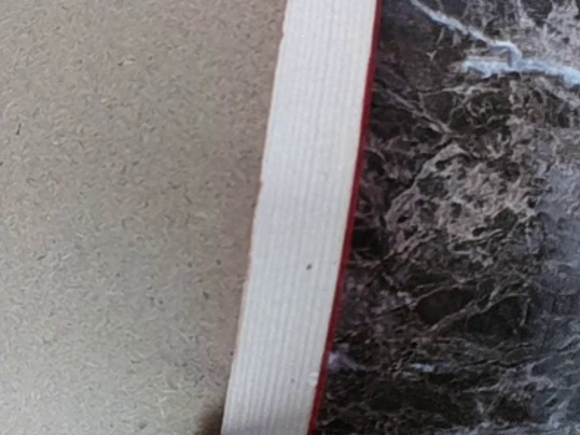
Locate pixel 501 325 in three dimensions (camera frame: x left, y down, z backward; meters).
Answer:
(-0.043, 0.022, -0.096)

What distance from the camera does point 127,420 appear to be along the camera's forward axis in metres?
0.11

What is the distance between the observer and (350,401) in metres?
0.10

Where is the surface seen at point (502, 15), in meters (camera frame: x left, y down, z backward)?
(-0.045, -0.042, -0.094)

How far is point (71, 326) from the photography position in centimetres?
11.0

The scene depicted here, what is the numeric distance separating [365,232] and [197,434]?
5.9 centimetres

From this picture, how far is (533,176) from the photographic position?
0.309 feet

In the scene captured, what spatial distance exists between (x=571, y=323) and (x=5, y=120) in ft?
0.46

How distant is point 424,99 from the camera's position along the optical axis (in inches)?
3.86

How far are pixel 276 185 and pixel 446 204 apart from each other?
3.4 centimetres

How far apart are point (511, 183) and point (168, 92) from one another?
7.6cm

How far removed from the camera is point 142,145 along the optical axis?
0.11 metres

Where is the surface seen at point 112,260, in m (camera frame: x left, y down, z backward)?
(0.040, 0.010, -0.110)

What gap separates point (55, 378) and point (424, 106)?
4.15 inches

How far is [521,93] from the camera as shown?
9.4cm

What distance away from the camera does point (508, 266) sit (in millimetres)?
95

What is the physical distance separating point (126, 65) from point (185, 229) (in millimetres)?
41

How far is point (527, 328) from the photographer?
9.5 centimetres
